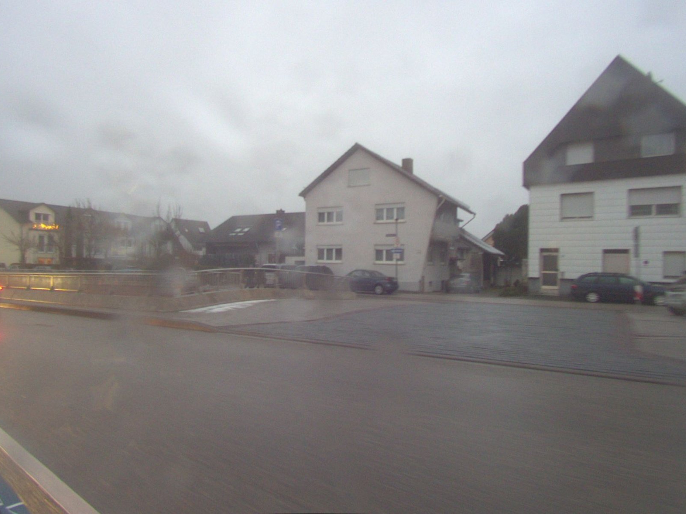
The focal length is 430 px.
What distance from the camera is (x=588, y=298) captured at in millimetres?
21899

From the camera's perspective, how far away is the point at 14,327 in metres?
9.85

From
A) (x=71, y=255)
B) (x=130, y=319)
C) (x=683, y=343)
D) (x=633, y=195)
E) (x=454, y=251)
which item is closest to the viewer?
(x=683, y=343)

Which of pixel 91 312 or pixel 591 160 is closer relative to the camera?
pixel 91 312

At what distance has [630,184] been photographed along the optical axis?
23.3 m

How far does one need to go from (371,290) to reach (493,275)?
26475mm

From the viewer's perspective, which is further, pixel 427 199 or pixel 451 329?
pixel 427 199

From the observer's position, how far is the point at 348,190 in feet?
102

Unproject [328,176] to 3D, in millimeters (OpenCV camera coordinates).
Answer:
(-1129, -5870, 31867)

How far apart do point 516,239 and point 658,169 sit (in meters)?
30.5

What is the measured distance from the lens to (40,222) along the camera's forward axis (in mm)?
52298

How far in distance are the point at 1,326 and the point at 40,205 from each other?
52.8m

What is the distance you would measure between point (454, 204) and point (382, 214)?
5.45 meters

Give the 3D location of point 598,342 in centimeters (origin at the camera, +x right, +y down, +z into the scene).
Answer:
(412, 135, 718)

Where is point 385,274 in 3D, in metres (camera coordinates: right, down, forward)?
(2.45, 0.99, 25.28)

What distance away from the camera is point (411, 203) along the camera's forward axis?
28.7 m

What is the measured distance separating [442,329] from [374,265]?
21.5m

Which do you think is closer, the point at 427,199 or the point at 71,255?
the point at 427,199

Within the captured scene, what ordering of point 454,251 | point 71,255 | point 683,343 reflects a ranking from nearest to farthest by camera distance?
point 683,343
point 454,251
point 71,255

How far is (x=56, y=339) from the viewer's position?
8184mm

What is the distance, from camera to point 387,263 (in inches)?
1165

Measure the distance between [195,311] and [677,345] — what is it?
34.4ft

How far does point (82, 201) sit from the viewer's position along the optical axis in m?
50.4
